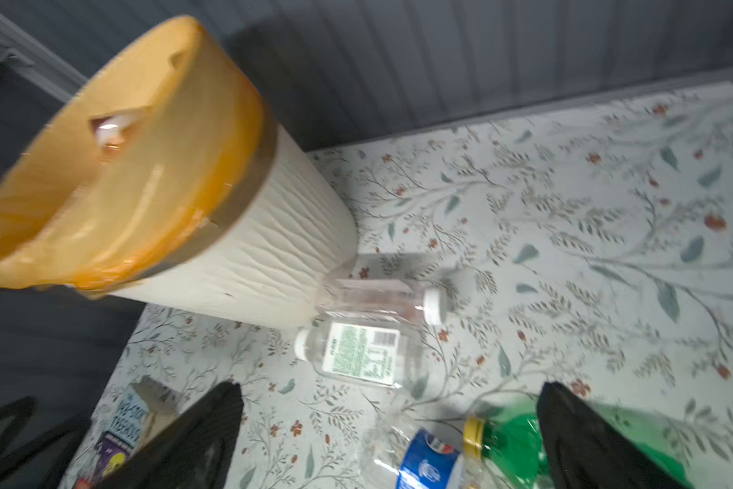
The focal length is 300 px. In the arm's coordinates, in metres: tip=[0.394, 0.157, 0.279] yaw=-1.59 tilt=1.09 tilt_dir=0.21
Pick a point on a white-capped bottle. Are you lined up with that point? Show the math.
White-capped bottle: pixel (414, 466)
Going straight down, the gripper lands at: (499, 427)
Gap right in the picture ≈ -0.070 m
Gap up in the picture ≈ -0.028 m
Picture right, in the arm's axes = (cos(yaw), sin(yaw)) = (cos(-1.59), sin(-1.59)) = (-0.019, -1.000)
Picture up, in the arm's axes = (-sin(yaw), cos(yaw)) = (1.000, -0.019)
Move = gap right · picture right + gap up · picture up = -0.070 · (-0.019, -1.000) + (-0.028) · (1.000, -0.019) = (-0.027, 0.071) m
Goal = tip + move = (0.394, 0.157) + (-0.027, 0.071) = (0.367, 0.228) m
Length of the move = √((-0.027)² + 0.071²) = 0.076 m
Lined up (within 0.02 m)? 0.076 ≥ 0.02, so no
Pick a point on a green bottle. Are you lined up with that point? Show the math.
Green bottle: pixel (501, 438)
Going straight down, the gripper lands at: (499, 427)
Gap right in the picture ≈ 0.001 m
Gap up in the picture ≈ -0.008 m
Picture right, in the arm's axes = (cos(yaw), sin(yaw)) = (cos(-1.59), sin(-1.59)) = (-0.019, -1.000)
Picture up, in the arm's axes = (-sin(yaw), cos(yaw)) = (1.000, -0.019)
Move = gap right · picture right + gap up · picture up = 0.001 · (-0.019, -1.000) + (-0.008) · (1.000, -0.019) = (-0.008, -0.001) m
Goal = tip + move = (0.394, 0.157) + (-0.008, -0.001) = (0.386, 0.156) m
Length of the move = √((-0.008)² + (-0.001)²) = 0.008 m
Lined up (within 0.02 m)? 0.008 < 0.02, so yes
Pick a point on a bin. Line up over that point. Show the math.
Bin: pixel (193, 215)
Going straight down, the gripper lands at: (499, 427)
Gap right in the picture ≈ -0.183 m
Gap up in the picture ≈ 0.127 m
Picture right, in the arm's axes = (cos(yaw), sin(yaw)) = (cos(-1.59), sin(-1.59)) = (-0.019, -1.000)
Picture up, in the arm's axes = (-sin(yaw), cos(yaw)) = (1.000, -0.019)
Move = gap right · picture right + gap up · picture up = -0.183 · (-0.019, -1.000) + 0.127 · (1.000, -0.019) = (0.130, 0.181) m
Goal = tip + move = (0.394, 0.157) + (0.130, 0.181) = (0.524, 0.338) m
Length of the move = √(0.130² + 0.181²) = 0.223 m
Already lined up (within 0.02 m)? 0.223 ≥ 0.02, so no
